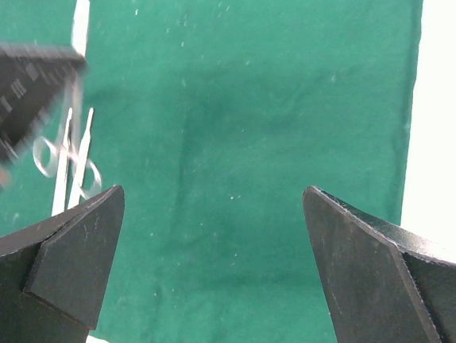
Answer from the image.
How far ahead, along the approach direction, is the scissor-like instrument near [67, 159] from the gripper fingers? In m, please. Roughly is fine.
0.12 m

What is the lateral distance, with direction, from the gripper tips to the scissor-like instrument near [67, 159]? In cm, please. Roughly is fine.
left 15 cm

